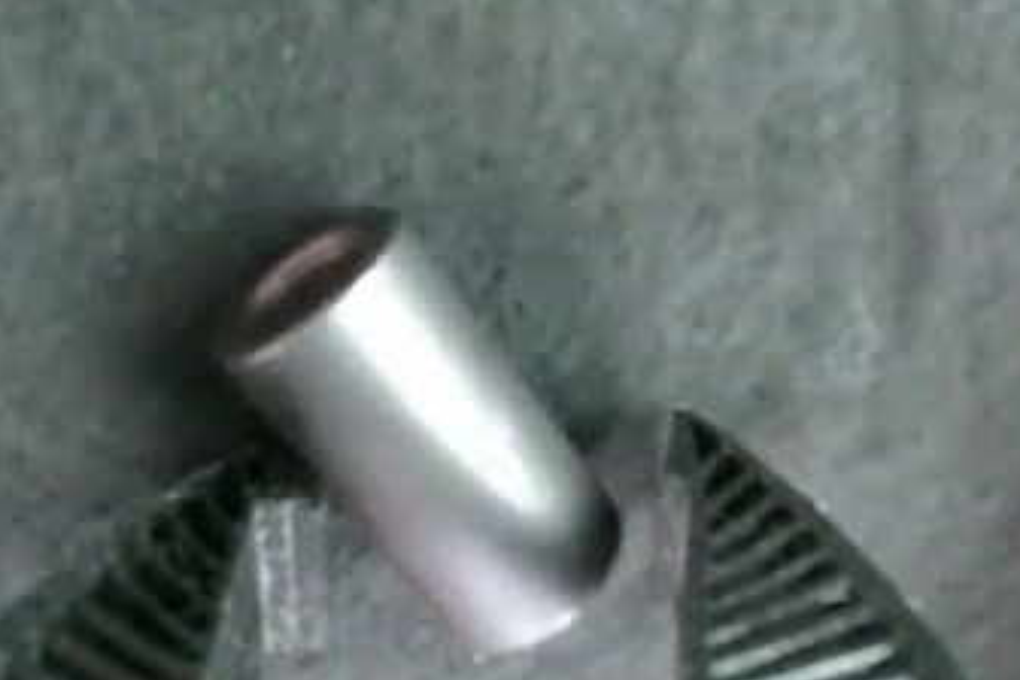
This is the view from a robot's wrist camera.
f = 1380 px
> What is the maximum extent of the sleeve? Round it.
Around 4 centimeters.
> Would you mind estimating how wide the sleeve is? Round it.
Around 2 centimeters.
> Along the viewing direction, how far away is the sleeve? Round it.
Around 11 centimeters.
